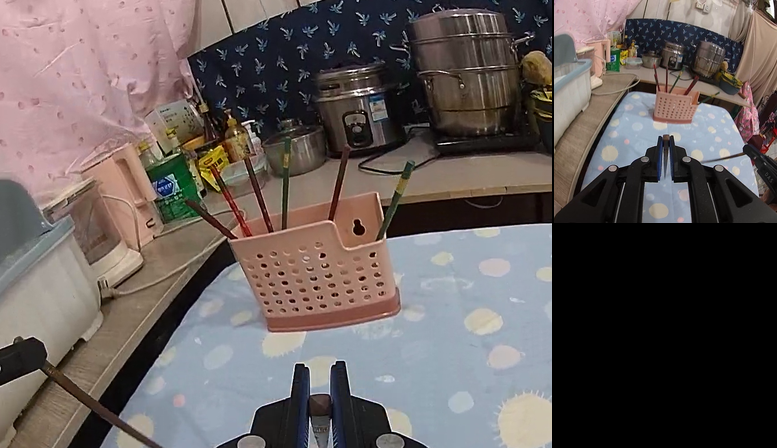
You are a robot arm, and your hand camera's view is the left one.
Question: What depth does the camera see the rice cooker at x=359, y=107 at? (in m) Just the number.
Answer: 0.92

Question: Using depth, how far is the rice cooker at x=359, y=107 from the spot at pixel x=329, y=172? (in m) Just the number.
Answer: 0.20

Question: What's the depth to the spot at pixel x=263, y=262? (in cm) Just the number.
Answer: 44

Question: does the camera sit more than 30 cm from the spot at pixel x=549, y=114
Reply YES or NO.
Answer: YES

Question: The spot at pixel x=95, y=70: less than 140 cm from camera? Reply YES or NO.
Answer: YES

